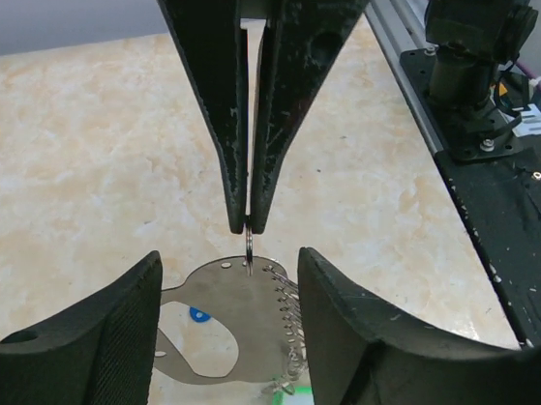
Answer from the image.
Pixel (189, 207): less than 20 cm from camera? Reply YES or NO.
NO.
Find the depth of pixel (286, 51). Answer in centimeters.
9.9
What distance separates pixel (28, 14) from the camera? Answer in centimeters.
66.3
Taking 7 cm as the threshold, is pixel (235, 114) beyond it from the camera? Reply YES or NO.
YES.
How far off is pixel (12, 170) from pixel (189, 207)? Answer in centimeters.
23.8
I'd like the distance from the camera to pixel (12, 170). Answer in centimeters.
48.0
